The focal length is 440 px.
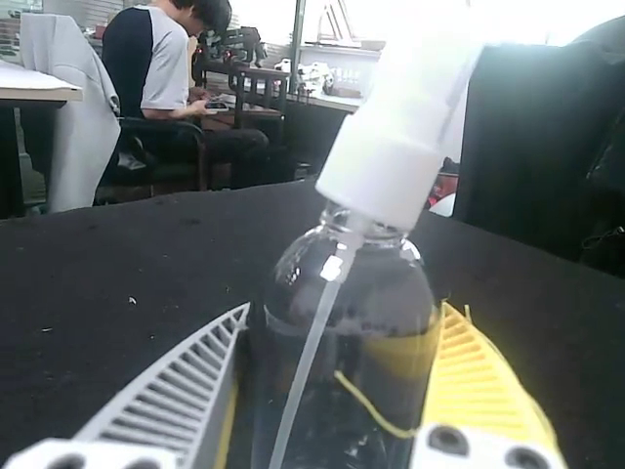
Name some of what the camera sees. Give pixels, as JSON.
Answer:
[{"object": "bottle", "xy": [376, 287]}]

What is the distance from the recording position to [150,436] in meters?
0.079
